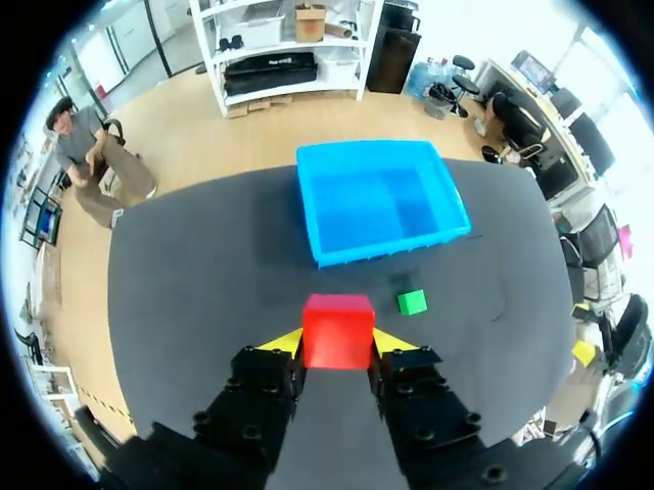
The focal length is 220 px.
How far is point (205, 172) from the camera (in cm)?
116.8
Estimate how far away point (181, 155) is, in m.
1.199
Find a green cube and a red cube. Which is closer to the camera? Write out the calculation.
Green cube: at (411, 300), depth ≈ 27.2 cm
Red cube: at (337, 329), depth ≈ 9.3 cm
Depths: 9.3 < 27.2
Closer to the camera: red cube
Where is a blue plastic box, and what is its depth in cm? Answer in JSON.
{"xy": [380, 244], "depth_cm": 24.4}
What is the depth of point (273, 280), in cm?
29.3
